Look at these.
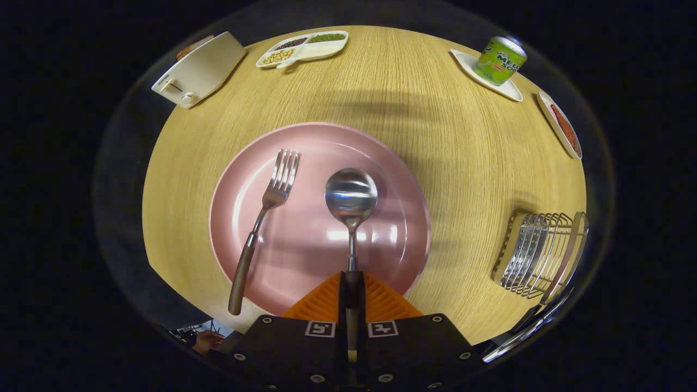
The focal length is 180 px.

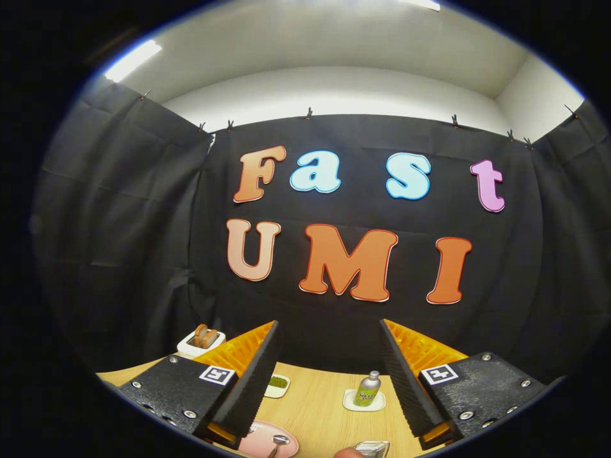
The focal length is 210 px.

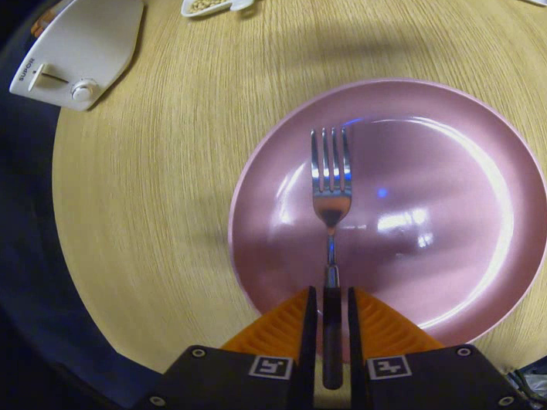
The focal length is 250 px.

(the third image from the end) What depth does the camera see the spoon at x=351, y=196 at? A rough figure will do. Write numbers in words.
one hundred forty-three millimetres
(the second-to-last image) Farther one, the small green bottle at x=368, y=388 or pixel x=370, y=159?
pixel x=370, y=159
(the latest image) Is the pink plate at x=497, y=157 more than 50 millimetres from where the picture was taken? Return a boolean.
true
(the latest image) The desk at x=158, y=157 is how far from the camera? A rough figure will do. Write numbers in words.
two hundred twenty-four millimetres
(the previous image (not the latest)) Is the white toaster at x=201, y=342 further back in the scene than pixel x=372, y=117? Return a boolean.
false
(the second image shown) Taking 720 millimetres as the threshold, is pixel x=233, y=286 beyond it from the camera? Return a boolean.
true
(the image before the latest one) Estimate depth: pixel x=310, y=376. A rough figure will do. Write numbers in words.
five hundred ninety-six millimetres
